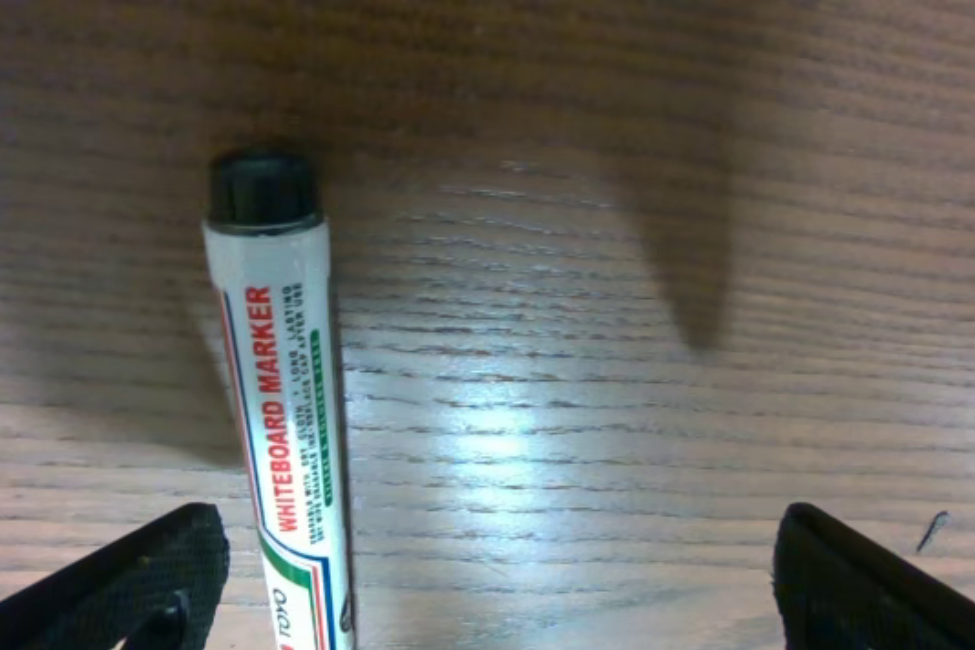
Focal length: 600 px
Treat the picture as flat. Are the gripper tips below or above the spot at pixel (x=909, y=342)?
below
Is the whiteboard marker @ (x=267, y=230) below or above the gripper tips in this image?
above
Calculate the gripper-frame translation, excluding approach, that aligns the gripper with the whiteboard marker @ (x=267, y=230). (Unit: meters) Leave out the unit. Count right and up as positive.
-0.027, 0.050
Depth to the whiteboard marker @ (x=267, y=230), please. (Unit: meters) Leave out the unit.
0.075
